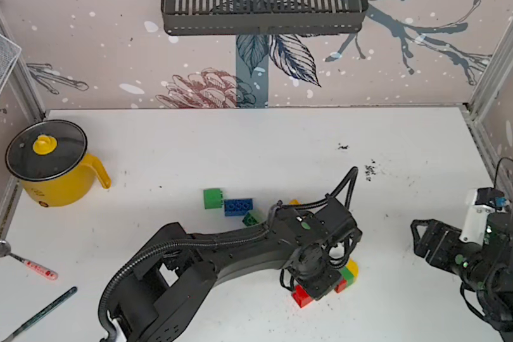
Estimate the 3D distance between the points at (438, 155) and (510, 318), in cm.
64.0
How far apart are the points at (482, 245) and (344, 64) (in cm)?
64.0
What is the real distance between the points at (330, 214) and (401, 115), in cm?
60.3
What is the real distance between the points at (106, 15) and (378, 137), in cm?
73.5
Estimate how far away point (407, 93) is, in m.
1.24
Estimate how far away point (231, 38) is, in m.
1.12
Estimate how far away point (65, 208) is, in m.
1.05
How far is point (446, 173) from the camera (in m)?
1.11
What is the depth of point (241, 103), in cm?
127.3
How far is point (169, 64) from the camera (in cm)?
116.8
